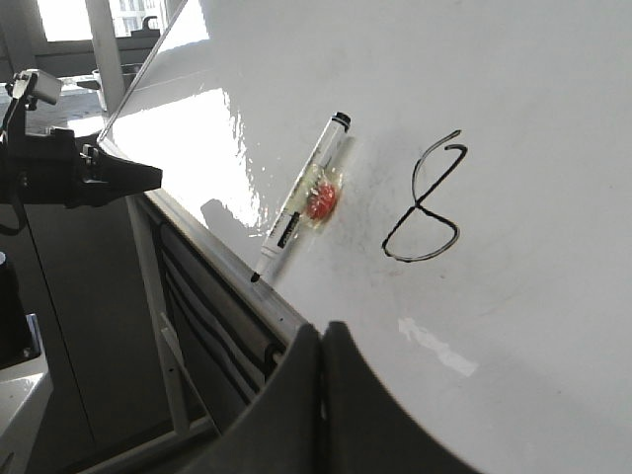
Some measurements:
the marker camera depth	35.2 cm
